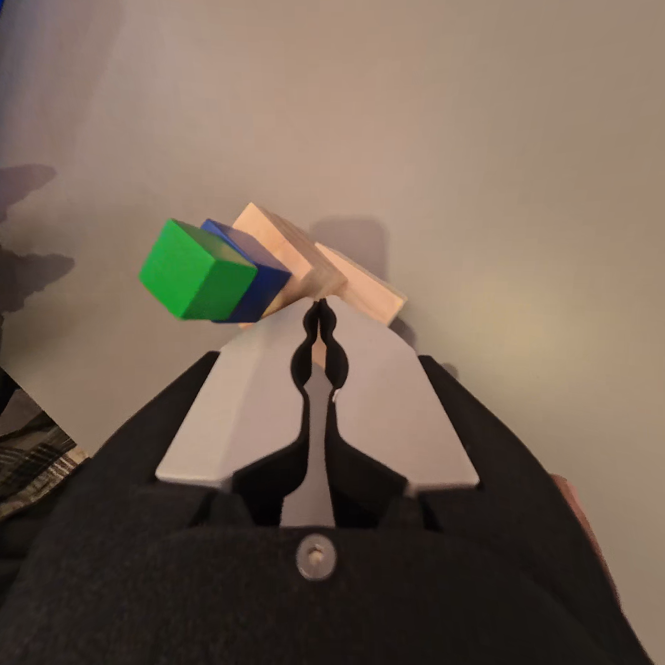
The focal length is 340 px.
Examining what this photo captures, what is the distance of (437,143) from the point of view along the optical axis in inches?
7.41

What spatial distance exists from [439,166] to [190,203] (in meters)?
0.167

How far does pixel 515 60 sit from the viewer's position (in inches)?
6.86

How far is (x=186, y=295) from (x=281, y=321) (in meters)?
0.031

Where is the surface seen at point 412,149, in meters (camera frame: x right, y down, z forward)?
(0.045, -0.105, 0.192)

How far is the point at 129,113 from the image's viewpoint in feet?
0.771

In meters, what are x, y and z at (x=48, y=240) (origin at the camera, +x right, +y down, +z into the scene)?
(-0.239, -0.077, 0.269)

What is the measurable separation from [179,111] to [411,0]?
15.9 cm

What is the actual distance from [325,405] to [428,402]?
0.153 meters

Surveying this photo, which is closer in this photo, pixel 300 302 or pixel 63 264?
pixel 300 302

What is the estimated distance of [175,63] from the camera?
22.1 centimetres

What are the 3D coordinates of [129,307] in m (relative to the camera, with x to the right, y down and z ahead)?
(-0.160, -0.020, 0.256)

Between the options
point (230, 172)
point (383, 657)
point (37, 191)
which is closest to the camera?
point (383, 657)

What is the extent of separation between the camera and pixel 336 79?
0.197 metres

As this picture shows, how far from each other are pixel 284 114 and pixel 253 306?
0.160 metres

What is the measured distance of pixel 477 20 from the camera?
0.577 feet

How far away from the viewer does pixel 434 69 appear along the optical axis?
184mm

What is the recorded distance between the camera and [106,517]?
0.185 feet

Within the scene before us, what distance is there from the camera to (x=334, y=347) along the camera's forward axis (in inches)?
3.93

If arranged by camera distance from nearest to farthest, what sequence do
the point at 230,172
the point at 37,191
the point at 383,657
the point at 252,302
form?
1. the point at 383,657
2. the point at 252,302
3. the point at 230,172
4. the point at 37,191

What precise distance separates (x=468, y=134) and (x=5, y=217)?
0.371 m

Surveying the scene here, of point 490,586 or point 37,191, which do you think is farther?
point 37,191

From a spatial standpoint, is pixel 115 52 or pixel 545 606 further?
pixel 115 52
